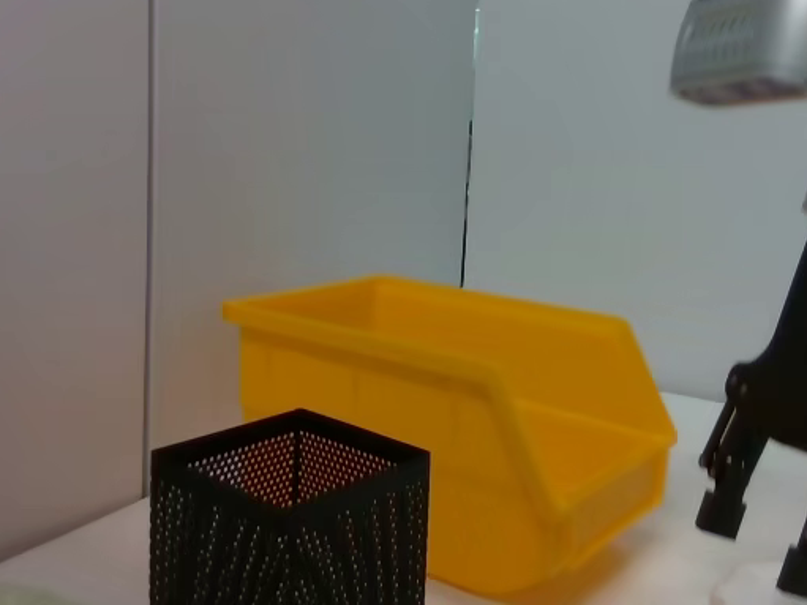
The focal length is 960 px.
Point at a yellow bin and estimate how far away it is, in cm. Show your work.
Position in the image: (532, 403)
Endpoints: (241, 399), (664, 476)
Span in the image = sqrt((664 - 241)^2 + (476 - 399)^2) = 430 px
Physical span: about 23.4 cm
Distance from the camera = focal length * physical span / span in the image = 960 * 23.4 / 430 = 52.2 cm
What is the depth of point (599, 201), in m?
0.86
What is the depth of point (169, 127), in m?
0.55
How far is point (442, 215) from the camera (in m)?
0.86
